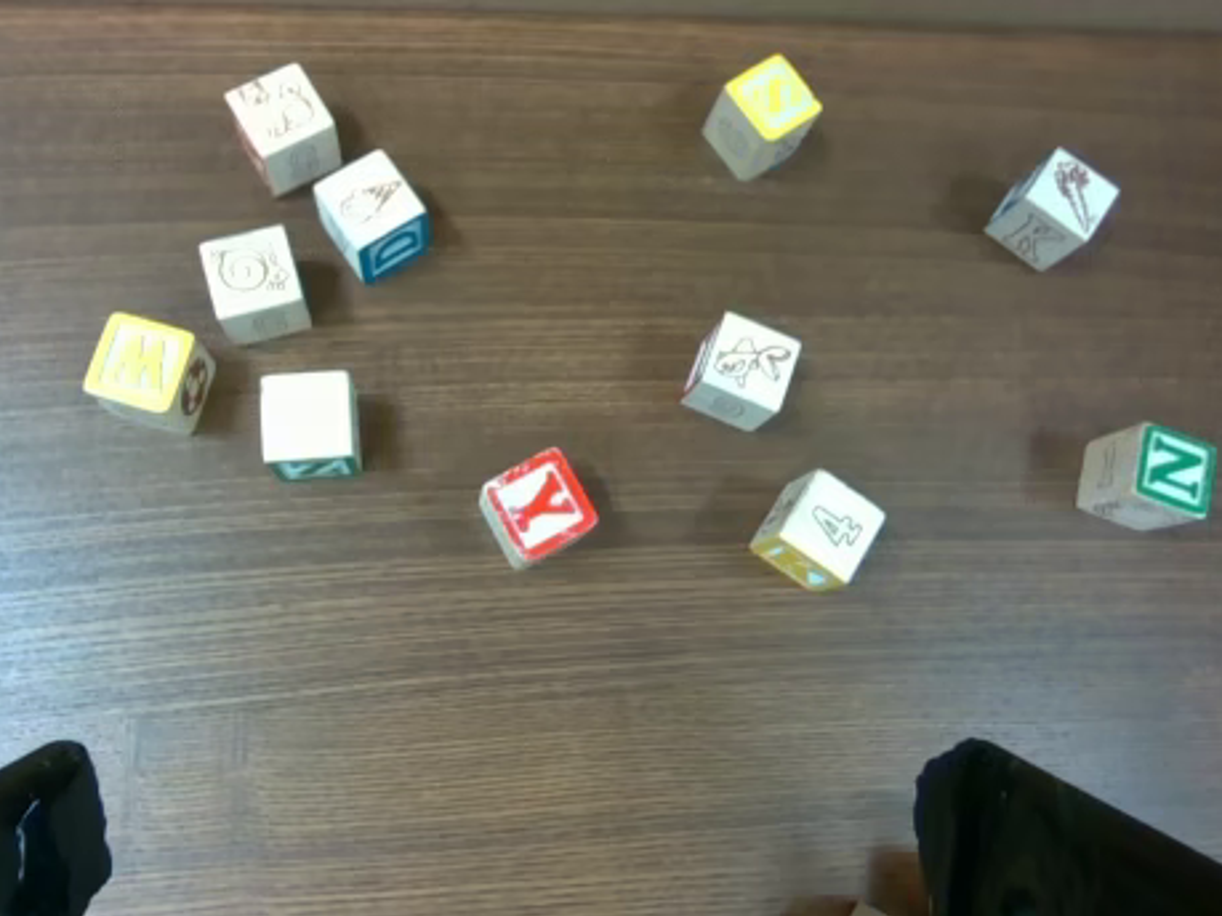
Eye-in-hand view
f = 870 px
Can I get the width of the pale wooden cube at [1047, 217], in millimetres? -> 35 mm
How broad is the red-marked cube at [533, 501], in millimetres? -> 32 mm
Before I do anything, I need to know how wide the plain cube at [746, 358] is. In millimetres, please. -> 33 mm
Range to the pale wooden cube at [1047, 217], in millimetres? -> 339 mm
